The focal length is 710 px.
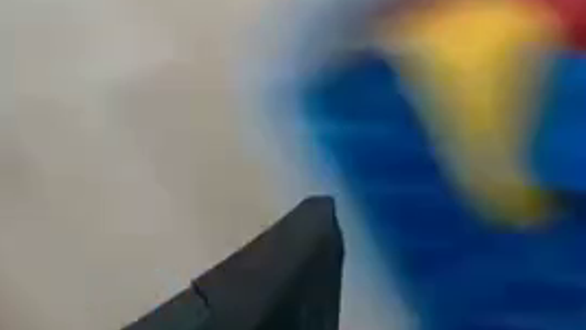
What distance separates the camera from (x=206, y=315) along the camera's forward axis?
0.07 meters

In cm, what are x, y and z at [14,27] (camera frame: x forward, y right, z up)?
(25.7, -9.4, 4.8)

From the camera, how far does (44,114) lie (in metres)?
0.26

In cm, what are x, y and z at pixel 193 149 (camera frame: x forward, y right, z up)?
(25.1, -3.3, 0.6)

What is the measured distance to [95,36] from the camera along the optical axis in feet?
0.83

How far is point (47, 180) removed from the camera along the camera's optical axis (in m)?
0.26

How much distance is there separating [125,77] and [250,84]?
0.139 feet

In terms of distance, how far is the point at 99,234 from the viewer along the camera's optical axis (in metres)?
0.26

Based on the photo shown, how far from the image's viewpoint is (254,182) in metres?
0.25

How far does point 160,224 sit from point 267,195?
0.04 m

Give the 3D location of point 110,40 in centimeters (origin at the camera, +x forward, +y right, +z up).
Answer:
(25.3, -6.1, 4.3)

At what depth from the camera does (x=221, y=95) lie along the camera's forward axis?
0.817ft

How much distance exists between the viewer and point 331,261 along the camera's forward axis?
97 mm

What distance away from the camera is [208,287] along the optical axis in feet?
0.26
